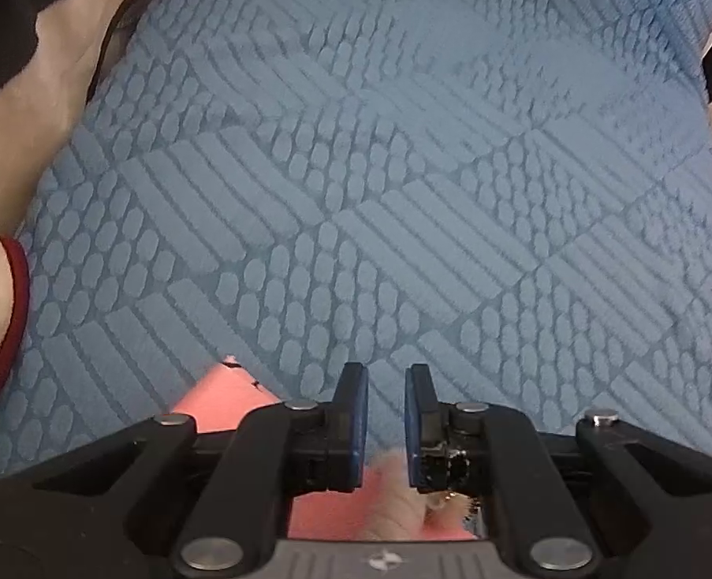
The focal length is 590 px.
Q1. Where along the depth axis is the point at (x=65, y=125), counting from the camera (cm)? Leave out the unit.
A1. 24.5

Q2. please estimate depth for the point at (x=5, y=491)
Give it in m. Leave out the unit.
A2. 0.069

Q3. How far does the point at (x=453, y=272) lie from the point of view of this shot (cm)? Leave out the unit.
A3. 25.6

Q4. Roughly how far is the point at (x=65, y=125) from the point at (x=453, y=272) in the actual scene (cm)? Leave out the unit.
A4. 18.9

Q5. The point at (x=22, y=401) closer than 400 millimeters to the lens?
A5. Yes

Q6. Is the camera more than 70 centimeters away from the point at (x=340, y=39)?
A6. No

